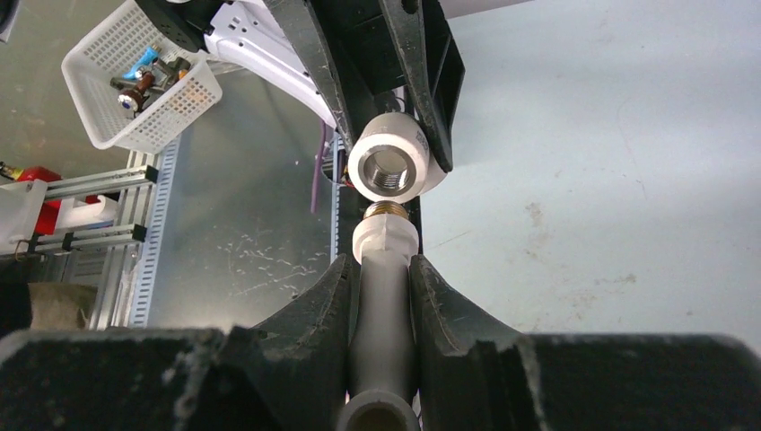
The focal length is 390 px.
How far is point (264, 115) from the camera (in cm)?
74.6
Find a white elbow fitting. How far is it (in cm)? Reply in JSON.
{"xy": [395, 170], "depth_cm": 18.4}
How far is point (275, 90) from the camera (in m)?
0.76
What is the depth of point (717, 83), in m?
0.55
